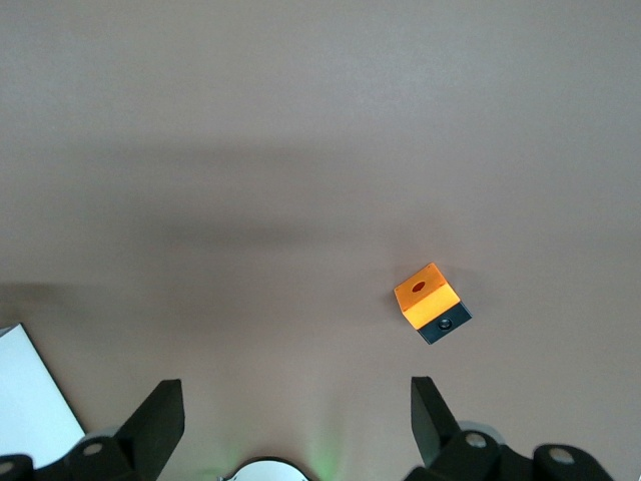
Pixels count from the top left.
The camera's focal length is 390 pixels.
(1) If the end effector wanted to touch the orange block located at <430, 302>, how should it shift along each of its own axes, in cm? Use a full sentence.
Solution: You'd move 15.5 centimeters to the right, 5.9 centimeters down and 33.8 centimeters forward.
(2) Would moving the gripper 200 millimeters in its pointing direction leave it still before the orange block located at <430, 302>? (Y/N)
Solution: Y.
